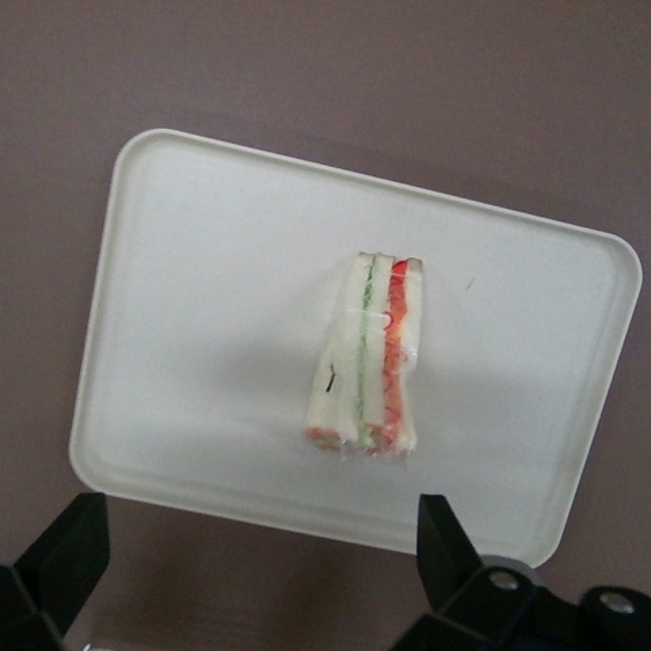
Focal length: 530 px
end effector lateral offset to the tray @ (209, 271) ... left 5.5 centimeters
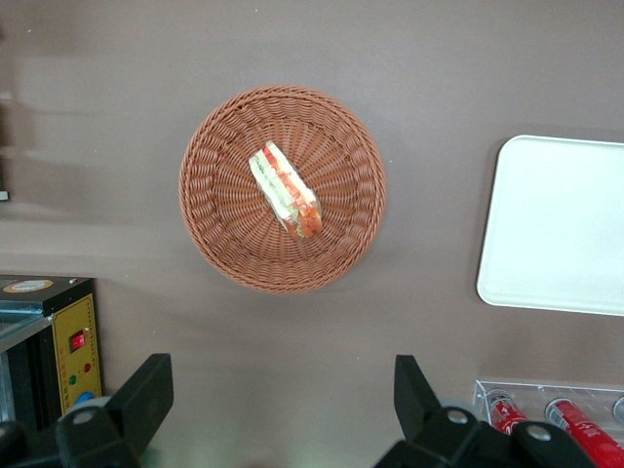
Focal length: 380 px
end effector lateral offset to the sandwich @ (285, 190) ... left 2.3 centimeters
